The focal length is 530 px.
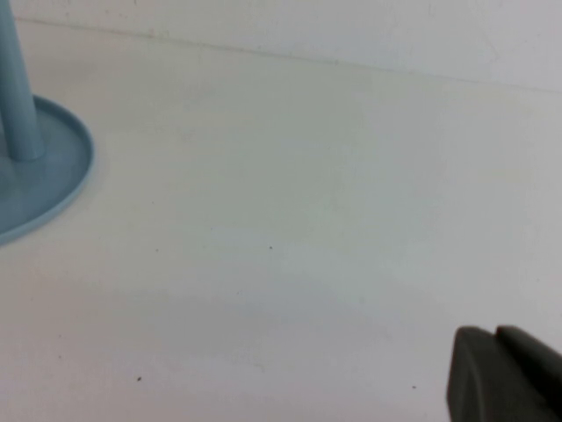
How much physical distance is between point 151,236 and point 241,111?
17.6cm

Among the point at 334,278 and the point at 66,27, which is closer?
the point at 334,278

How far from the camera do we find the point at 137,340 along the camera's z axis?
28.6cm

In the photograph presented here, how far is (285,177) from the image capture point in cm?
41.1

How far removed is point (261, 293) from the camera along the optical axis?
1.056ft

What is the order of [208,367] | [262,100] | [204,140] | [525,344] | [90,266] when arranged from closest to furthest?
[525,344] → [208,367] → [90,266] → [204,140] → [262,100]

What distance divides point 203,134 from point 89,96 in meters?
0.107

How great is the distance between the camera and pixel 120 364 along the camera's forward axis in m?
0.274

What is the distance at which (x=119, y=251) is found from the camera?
1.086 feet

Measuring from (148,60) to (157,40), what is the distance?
4.5 centimetres

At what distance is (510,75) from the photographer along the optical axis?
57.9 centimetres

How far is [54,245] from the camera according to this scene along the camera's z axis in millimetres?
327

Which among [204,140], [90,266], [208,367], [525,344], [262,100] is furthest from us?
[262,100]

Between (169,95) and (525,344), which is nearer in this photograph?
(525,344)

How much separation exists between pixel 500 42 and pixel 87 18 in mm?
424

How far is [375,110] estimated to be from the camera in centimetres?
50.7

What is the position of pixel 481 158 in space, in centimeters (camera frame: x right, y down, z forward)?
(17.7, -5.6, 46.8)

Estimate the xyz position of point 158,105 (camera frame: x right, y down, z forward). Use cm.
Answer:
(-10.5, -10.2, 46.3)

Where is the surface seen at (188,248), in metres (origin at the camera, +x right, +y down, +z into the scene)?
(-0.058, 0.017, 0.341)

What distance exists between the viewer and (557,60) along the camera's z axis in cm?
56.6

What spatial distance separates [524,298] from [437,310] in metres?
0.065

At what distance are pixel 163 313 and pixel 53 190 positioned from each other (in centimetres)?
12.8

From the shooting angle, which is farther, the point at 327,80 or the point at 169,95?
the point at 327,80
